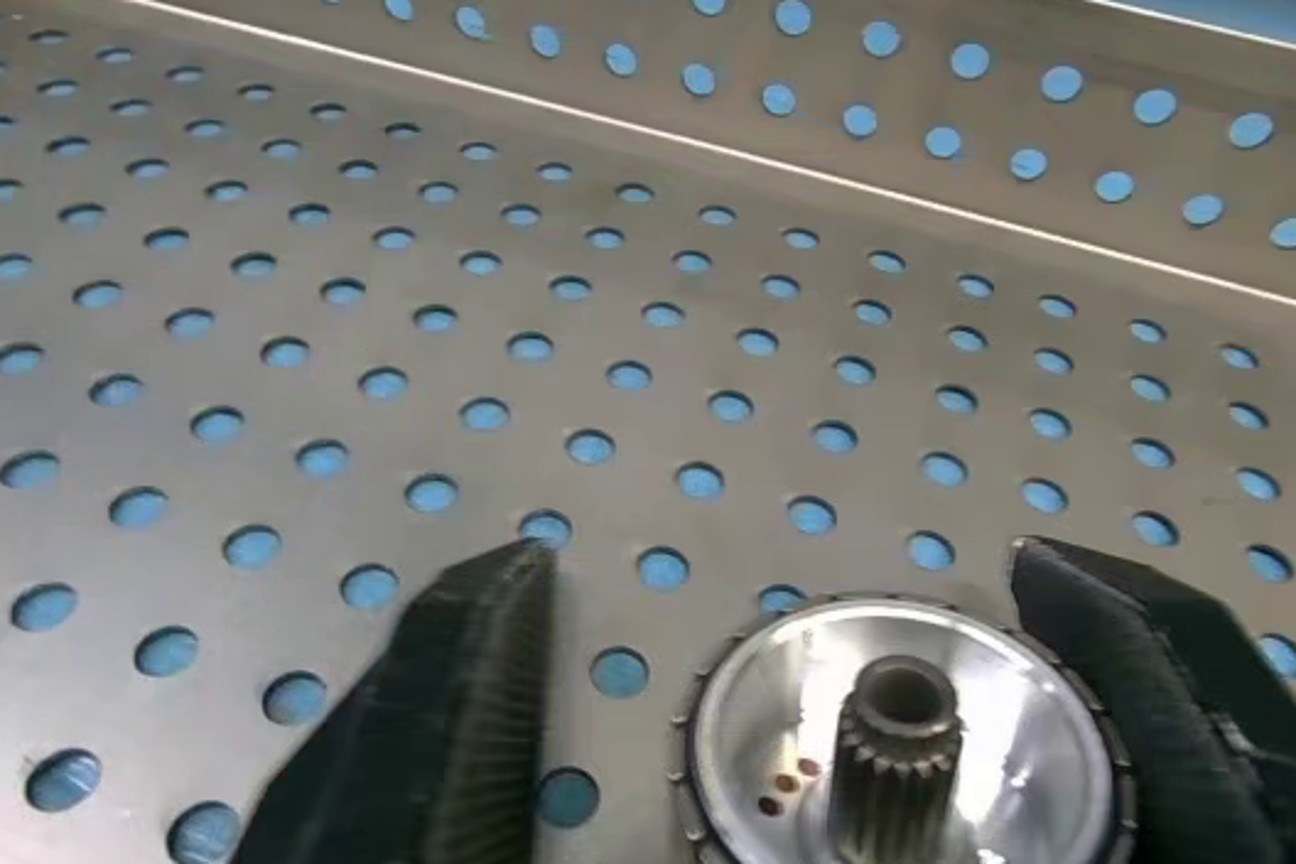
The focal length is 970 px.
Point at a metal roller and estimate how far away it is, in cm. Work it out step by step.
Position in the image: (902, 774)
Endpoints: (683, 825), (1130, 825)
Size in pixels = 1130 - 683 = 447 px
Physical size ≈ 3.3 cm
Depth = focal length × physical size / size in pixels = 970 × 3.3 / 447 = 7.2 cm
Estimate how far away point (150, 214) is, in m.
0.156
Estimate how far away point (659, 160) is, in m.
0.181
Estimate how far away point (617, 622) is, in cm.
11.3
